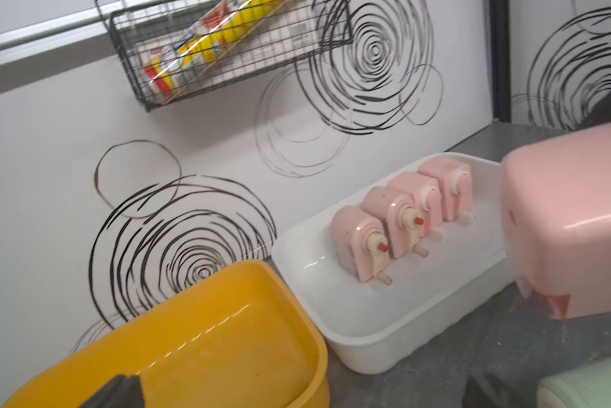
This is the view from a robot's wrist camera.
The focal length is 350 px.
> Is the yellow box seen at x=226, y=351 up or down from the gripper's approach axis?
Down.
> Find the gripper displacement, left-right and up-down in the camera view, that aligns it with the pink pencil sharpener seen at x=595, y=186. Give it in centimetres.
Right: 11.9 centimetres, up: 2.6 centimetres.
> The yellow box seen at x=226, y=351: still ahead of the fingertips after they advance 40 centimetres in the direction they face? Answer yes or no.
No.
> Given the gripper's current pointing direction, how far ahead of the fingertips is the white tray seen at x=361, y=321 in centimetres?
Approx. 25.9 centimetres.
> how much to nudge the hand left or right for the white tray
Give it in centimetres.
Right: 7.6 centimetres.
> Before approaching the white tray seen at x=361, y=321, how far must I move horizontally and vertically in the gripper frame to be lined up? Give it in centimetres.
Right: 7.6 centimetres, down: 24.7 centimetres.
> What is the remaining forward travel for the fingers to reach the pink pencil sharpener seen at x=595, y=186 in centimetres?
Approx. 6.3 centimetres.
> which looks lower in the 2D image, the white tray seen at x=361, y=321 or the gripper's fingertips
The gripper's fingertips.
